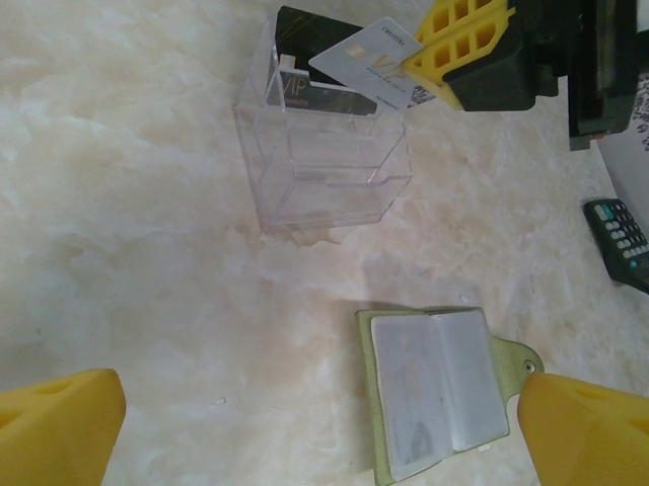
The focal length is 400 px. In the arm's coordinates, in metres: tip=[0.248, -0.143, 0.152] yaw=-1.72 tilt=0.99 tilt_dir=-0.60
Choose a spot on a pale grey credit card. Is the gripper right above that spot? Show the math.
Pale grey credit card: pixel (366, 61)
Going straight down, the gripper lands at: (167, 401)
Error right in the image ≈ 0.056 m
Error up in the image ≈ 0.175 m
Image right, in the arm's axes = (cos(yaw), sin(yaw)) = (cos(-1.72), sin(-1.72)) = (-0.149, -0.989)
Image up, in the arm's axes = (-sin(yaw), cos(yaw)) = (0.989, -0.149)
Move = error right × image right + error up × image up = 0.056 × (-0.149, -0.989) + 0.175 × (0.989, -0.149) = (0.165, -0.081) m
Goal = tip + move = (0.248, -0.143) + (0.165, -0.081) = (0.413, -0.224) m
Length of the move = √(0.165² + (-0.081)²) = 0.184 m
Lined up (within 0.02 m)? 0.184 ≥ 0.02, so no
